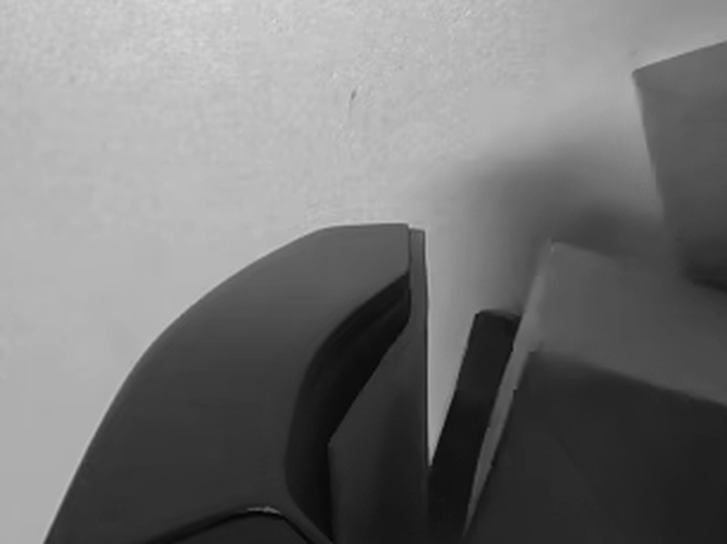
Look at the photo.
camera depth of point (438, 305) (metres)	0.195
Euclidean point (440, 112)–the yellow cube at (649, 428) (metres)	0.086
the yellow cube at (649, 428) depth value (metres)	0.111
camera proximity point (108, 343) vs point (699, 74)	point (699, 74)
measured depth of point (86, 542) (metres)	0.075
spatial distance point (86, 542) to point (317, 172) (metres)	0.122
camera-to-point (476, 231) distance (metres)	0.186
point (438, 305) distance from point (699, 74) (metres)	0.071
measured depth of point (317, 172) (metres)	0.189
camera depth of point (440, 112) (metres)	0.179
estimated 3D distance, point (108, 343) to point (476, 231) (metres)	0.091
